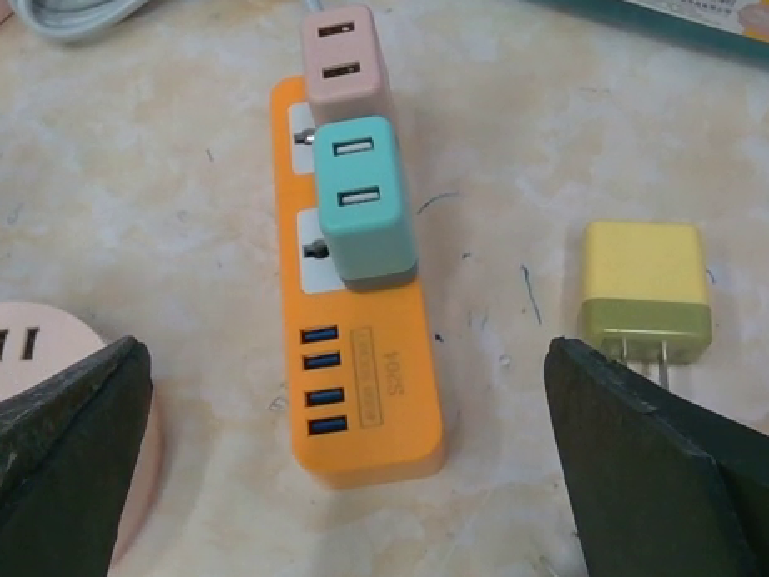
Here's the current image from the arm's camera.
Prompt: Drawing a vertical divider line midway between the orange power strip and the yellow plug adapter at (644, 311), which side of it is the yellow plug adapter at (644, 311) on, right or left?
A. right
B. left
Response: A. right

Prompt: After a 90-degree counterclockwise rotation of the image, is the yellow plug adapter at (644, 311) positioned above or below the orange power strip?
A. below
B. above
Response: B. above

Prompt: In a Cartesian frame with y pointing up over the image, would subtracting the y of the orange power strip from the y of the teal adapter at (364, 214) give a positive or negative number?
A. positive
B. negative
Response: A. positive

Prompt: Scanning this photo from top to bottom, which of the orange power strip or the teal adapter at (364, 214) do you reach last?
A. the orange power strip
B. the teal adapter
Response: A. the orange power strip

